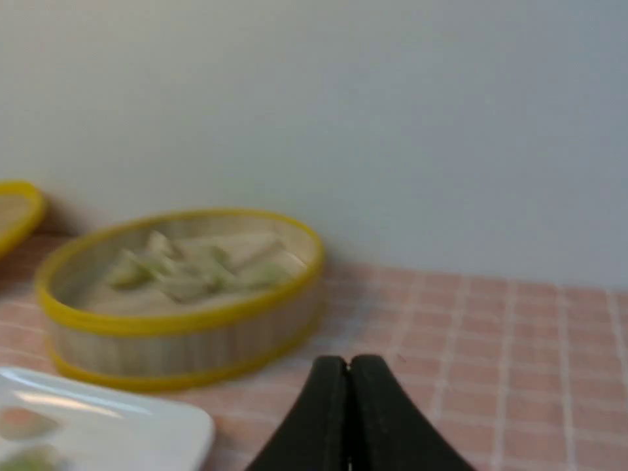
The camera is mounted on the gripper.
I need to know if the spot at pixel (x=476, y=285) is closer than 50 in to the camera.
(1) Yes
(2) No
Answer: 1
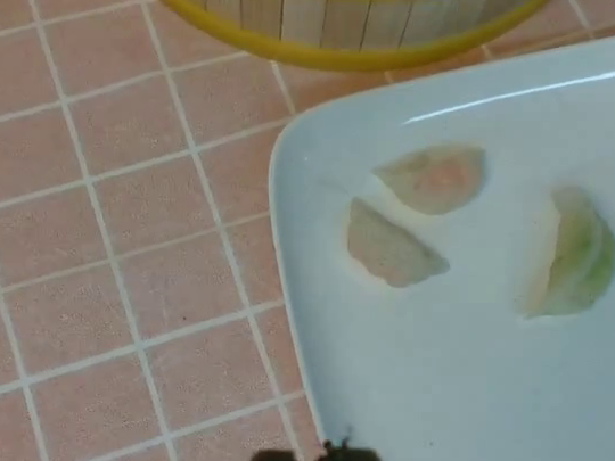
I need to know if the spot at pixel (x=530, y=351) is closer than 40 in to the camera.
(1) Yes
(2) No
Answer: 1
